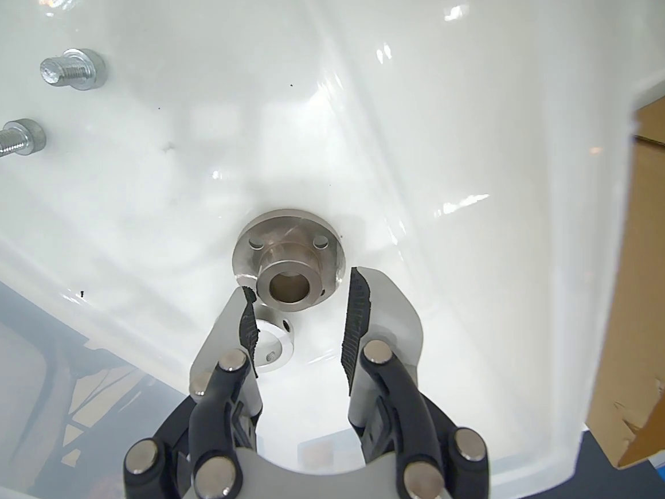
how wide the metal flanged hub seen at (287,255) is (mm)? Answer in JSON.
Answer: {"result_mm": 50}
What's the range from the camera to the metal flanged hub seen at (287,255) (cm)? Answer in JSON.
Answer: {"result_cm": 11.6}
